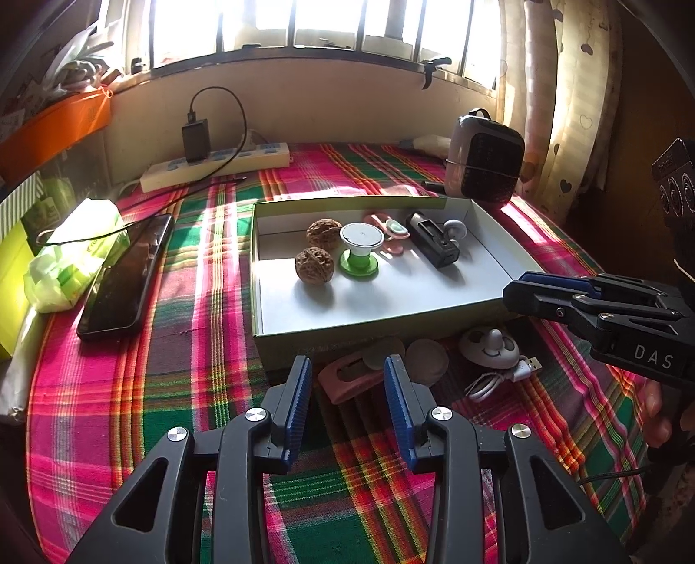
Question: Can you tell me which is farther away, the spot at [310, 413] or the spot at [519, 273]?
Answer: The spot at [519, 273].

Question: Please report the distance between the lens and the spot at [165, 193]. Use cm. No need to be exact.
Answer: Approx. 31cm.

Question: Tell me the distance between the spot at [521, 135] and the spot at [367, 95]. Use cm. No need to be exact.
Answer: Approx. 35cm.

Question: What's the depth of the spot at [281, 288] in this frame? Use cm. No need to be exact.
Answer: Approx. 20cm.

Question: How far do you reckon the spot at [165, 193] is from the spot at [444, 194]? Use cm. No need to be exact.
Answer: Approx. 42cm.

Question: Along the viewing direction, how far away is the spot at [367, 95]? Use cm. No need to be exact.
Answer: Approx. 45cm.

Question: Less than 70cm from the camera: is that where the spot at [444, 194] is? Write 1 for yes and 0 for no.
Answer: 1

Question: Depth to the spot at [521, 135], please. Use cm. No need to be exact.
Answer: Approx. 42cm.

